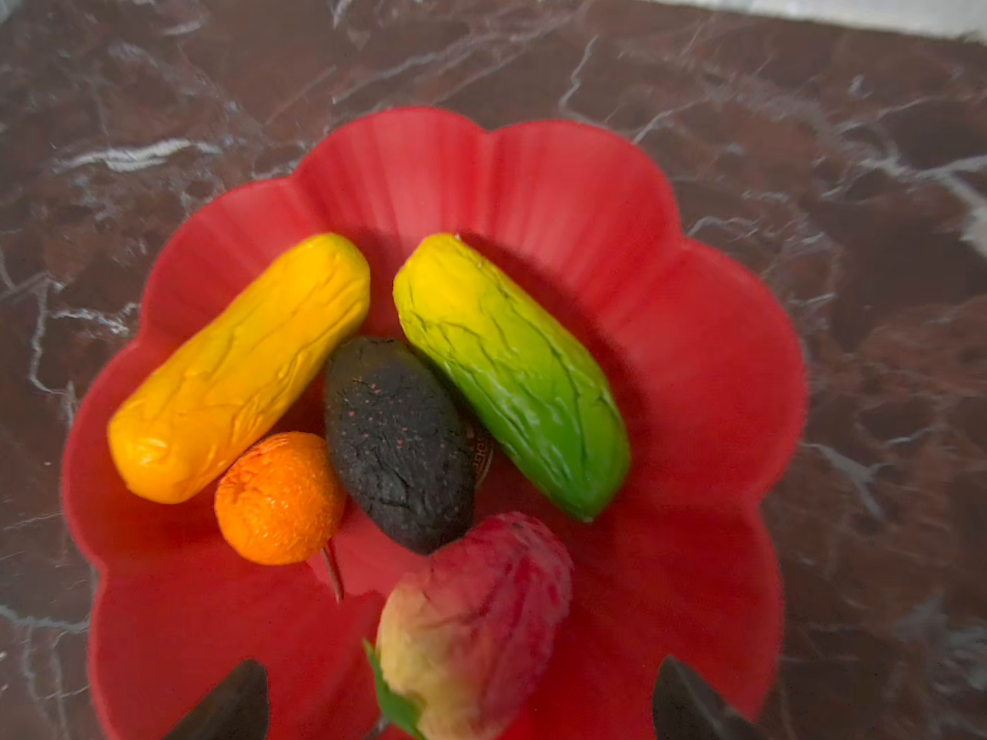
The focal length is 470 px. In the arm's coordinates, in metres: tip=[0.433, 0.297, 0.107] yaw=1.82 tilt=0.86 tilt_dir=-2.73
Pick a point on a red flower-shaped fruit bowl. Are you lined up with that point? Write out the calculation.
Red flower-shaped fruit bowl: pixel (558, 200)
Going straight down, the gripper lands at: (476, 662)
Offset right in the picture ≈ 0.036 m
Offset up in the picture ≈ 0.159 m
Picture right, in the arm's axes = (cos(yaw), sin(yaw)) = (cos(1.82), sin(1.82)) = (-0.247, 0.969)
Picture up, in the arm's axes = (-sin(yaw), cos(yaw)) = (-0.969, -0.247)
Move = offset right × picture right + offset up × picture up = 0.036 × (-0.247, 0.969) + 0.159 × (-0.969, -0.247) = (-0.163, -0.004) m
Goal = tip + move = (0.433, 0.297) + (-0.163, -0.004) = (0.270, 0.293) m
Length of the move = √((-0.163)² + (-0.004)²) = 0.163 m
Lined up (within 0.02 m)? 0.163 ≥ 0.02, so no
